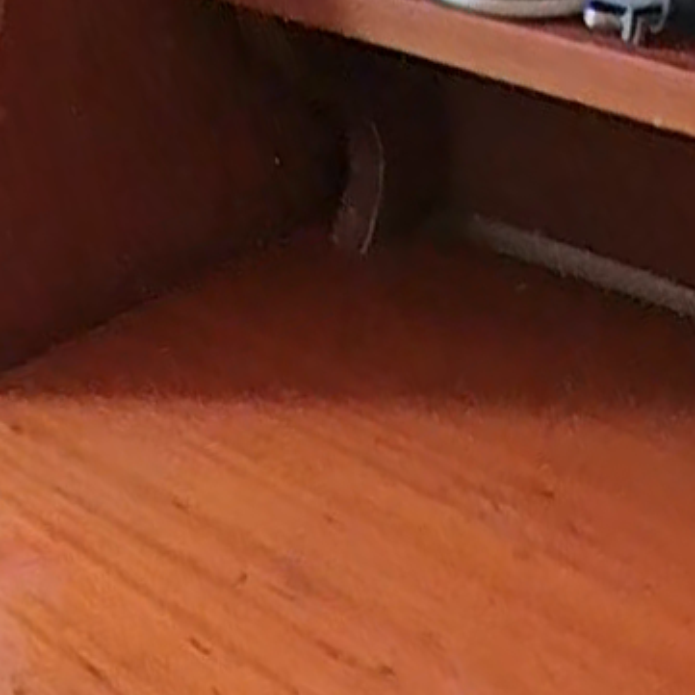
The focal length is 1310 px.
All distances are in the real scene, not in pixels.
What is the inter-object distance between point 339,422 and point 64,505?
0.12m

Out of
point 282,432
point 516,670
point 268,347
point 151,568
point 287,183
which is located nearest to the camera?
point 516,670

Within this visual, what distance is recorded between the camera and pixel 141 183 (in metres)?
0.68

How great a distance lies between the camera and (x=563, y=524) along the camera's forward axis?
52.2 cm

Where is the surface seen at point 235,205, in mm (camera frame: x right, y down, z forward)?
(-58, -75, 693)

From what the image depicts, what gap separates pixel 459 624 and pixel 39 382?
26.6 cm

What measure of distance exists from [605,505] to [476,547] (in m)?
0.06

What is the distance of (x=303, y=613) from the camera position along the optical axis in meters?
0.49

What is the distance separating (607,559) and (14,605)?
0.743 feet

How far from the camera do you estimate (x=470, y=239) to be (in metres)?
0.72

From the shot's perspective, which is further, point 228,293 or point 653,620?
point 228,293

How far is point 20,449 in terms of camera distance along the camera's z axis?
58.8cm

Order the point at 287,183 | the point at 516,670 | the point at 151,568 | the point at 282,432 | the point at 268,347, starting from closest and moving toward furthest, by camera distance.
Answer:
the point at 516,670 → the point at 151,568 → the point at 282,432 → the point at 287,183 → the point at 268,347

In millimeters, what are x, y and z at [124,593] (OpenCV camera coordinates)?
(-84, 93, 501)

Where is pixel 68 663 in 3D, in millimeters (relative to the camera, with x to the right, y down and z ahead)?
(-98, 112, 472)

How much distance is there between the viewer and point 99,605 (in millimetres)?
498

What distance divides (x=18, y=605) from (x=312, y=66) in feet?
0.87

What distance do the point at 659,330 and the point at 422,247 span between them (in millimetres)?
144

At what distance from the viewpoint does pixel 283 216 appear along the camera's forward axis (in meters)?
0.71

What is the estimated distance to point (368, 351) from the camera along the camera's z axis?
2.575 ft

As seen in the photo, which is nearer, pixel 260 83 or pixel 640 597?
pixel 640 597

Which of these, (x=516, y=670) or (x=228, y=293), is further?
(x=228, y=293)

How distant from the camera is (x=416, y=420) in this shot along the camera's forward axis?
1.938 ft
